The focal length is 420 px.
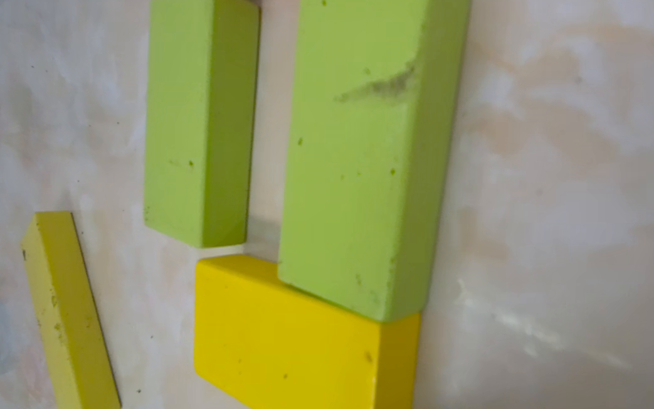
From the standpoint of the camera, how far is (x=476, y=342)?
0.076m

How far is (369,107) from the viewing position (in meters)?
0.075

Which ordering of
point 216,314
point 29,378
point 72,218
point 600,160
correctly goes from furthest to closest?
point 29,378, point 72,218, point 216,314, point 600,160

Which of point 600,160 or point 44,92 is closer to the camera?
point 600,160

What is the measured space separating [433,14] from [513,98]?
0.063 feet

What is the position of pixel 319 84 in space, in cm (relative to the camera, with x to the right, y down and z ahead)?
(-0.1, -2.1, 8.3)

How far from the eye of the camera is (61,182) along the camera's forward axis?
21.7 cm

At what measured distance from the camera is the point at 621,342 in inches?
2.37

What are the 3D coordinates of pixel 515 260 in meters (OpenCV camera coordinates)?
(0.034, 0.009, 0.072)

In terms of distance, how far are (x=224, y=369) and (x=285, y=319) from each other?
0.088 ft

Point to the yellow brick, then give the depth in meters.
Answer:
(303, 357), 0.085 meters

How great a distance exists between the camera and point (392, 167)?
0.072 m

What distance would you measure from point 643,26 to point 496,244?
38mm

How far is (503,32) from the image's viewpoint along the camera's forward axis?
7.4 centimetres

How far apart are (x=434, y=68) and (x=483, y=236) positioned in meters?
0.029

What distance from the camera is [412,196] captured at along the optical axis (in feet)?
0.237

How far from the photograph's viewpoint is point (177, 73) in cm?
11.7

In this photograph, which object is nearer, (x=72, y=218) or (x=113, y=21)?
(x=113, y=21)
